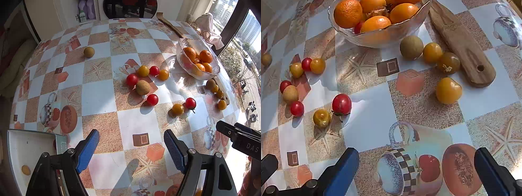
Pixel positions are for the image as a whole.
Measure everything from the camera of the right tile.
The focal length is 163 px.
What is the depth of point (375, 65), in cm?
18.2
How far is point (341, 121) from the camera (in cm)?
16.8
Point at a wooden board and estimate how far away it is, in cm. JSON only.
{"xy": [459, 36], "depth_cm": 16.7}
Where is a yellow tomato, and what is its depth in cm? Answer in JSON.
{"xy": [448, 90], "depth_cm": 14.2}
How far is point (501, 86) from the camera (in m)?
0.15
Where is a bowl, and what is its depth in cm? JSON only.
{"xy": [402, 29], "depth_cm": 14.6}
